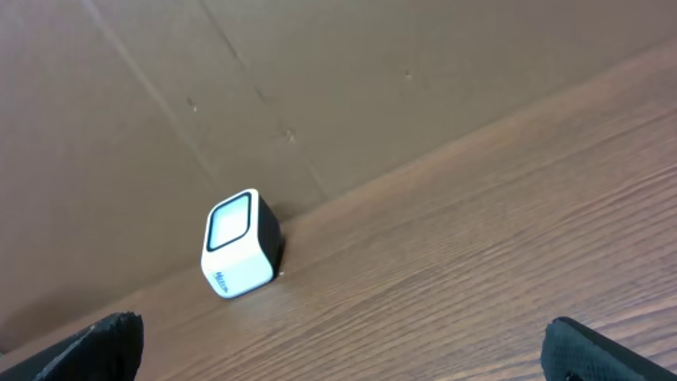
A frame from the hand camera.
more distant: pixel (197, 143) or pixel (267, 275) = pixel (197, 143)
pixel (1, 27) vs pixel (649, 277) closest = pixel (649, 277)
distance camera to pixel (505, 298) (centimeters) = 32.7
camera-to-pixel (387, 154) distance (centimeters) = 62.4
